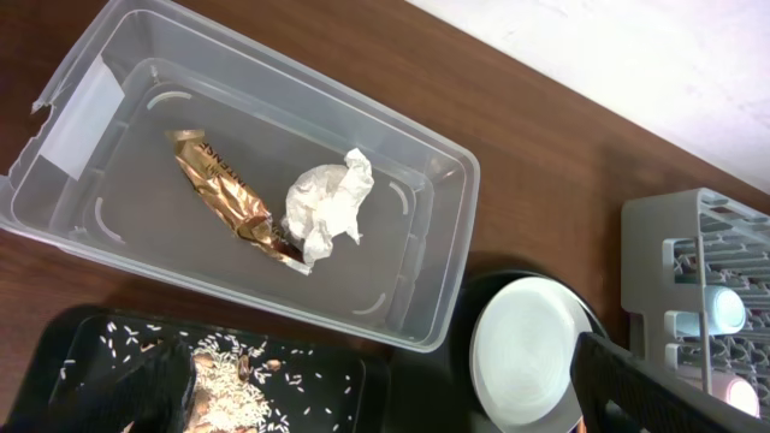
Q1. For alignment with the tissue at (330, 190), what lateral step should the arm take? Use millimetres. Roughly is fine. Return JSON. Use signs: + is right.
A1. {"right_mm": -52}

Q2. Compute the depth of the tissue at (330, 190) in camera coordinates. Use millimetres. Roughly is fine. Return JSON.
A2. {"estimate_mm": 363}

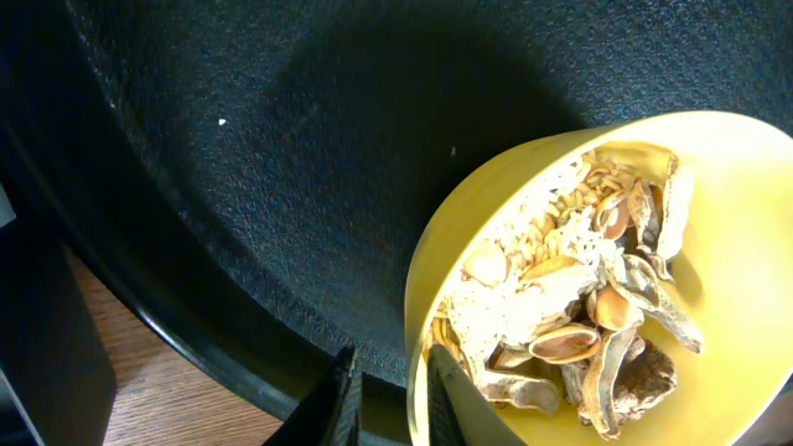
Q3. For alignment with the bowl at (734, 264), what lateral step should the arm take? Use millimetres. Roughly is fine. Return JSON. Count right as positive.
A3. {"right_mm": 100}

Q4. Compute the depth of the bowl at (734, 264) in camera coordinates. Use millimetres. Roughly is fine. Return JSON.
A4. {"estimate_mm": 117}

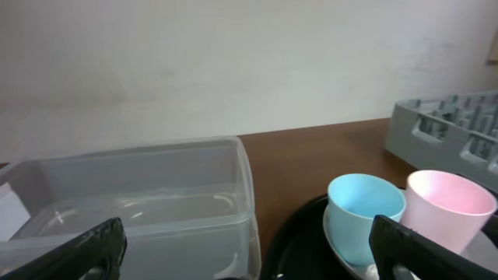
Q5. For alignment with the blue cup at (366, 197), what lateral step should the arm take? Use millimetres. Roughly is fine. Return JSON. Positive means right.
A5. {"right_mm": 144}

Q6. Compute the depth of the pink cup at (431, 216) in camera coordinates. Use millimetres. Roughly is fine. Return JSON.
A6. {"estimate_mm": 261}

